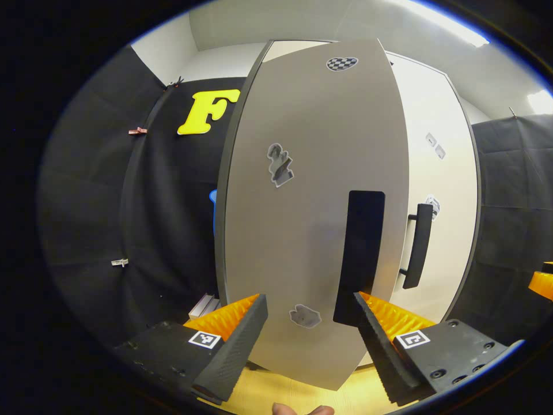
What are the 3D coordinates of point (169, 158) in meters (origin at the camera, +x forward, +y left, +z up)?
(0.740, 0.521, 0.259)

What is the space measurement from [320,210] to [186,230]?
2.394 feet

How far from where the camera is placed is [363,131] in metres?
0.153

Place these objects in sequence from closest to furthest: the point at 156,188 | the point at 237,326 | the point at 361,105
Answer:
the point at 237,326, the point at 361,105, the point at 156,188

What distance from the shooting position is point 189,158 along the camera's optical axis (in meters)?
0.755

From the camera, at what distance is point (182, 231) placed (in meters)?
0.742

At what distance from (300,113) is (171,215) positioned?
0.758 meters

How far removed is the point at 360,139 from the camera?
0.154 metres

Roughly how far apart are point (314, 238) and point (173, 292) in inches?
35.53

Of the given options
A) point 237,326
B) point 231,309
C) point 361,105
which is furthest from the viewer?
point 361,105

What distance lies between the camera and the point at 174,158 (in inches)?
29.32

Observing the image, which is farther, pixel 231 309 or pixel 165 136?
pixel 165 136

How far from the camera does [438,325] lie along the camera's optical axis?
0.157 feet

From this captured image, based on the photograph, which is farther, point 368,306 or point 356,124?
point 356,124

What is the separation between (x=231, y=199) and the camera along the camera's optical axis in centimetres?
26.3

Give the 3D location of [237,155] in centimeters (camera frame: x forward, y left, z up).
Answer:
(26.2, 6.1, 8.7)

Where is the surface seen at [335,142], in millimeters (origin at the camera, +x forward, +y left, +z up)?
(170, -58, 76)

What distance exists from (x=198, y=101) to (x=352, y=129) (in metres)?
0.961

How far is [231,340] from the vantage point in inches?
2.81

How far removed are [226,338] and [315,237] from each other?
137 millimetres

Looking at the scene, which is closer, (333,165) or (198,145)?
(333,165)

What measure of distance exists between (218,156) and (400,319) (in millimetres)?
843

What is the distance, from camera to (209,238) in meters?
0.756
